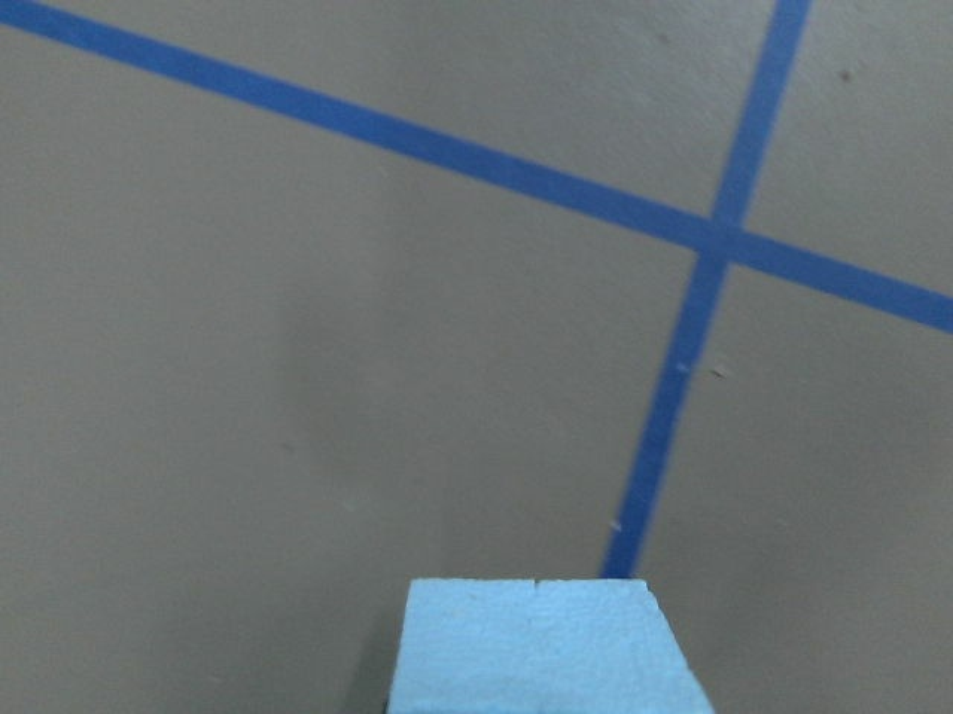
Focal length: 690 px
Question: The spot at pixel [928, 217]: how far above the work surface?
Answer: Its height is 0.0 cm.

